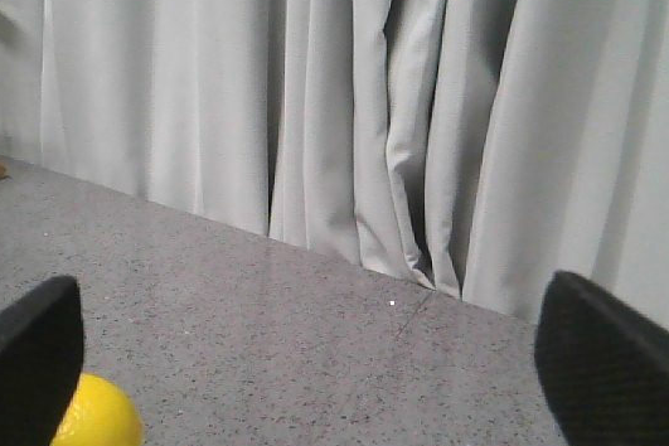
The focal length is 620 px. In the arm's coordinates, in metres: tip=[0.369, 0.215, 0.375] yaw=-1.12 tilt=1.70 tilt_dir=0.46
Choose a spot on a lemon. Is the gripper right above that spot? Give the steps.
Lemon: at (98, 432)
Going straight down, the gripper lands: below the picture
Error right in the picture ≈ -0.108 m
Error up in the picture ≈ 0.167 m
Picture right, in the arm's axes = (cos(yaw), sin(yaw)) = (cos(-1.12), sin(-1.12)) = (0.436, -0.900)
Picture up, in the arm's axes = (-sin(yaw), cos(yaw)) = (0.900, 0.436)
Move = error right × picture right + error up × picture up = -0.108 × (0.436, -0.900) + 0.167 × (0.900, 0.436) = (0.103, 0.170) m
Goal = tip + move = (0.369, 0.215) + (0.103, 0.170) = (0.472, 0.385) m
Length of the move = √(0.103² + 0.170²) = 0.199 m
Lined up (within 0.02 m)? 0.199 ≥ 0.02, so no
